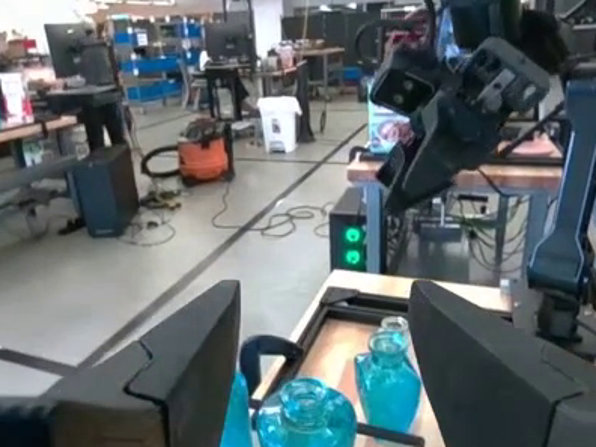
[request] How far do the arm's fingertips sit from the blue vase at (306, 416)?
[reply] 243 mm
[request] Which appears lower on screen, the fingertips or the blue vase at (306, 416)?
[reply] the blue vase at (306, 416)
